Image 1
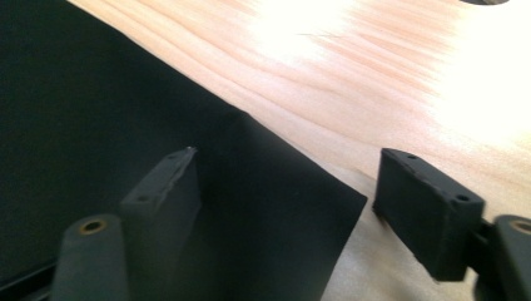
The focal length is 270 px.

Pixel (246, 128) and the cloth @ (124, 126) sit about 59 millimeters from each other.
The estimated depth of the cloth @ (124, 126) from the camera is 128 millimeters.
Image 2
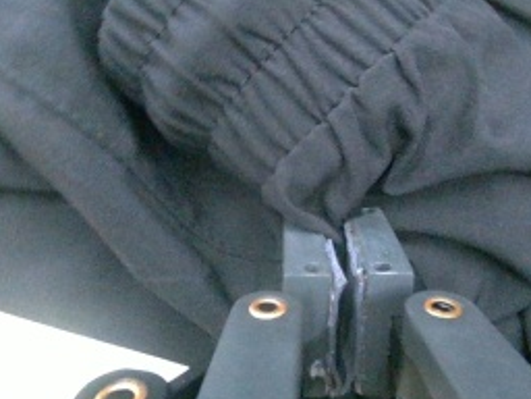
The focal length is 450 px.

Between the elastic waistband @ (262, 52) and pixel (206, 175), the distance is 42 millimeters.
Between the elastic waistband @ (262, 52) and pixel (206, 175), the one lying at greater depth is pixel (206, 175).
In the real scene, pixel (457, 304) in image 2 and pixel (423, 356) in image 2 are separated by 13 millimeters, point to point.
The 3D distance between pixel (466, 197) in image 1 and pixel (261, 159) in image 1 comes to 64 millimeters.
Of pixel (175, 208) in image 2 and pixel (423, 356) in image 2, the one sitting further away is pixel (175, 208) in image 2.
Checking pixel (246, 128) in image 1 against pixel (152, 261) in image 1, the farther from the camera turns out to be pixel (246, 128) in image 1.
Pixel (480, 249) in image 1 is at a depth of 62 millimeters.
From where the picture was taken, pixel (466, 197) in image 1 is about 64 millimeters away.
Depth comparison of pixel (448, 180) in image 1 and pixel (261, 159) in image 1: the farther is pixel (261, 159) in image 1.
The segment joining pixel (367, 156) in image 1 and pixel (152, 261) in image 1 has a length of 94 millimeters.
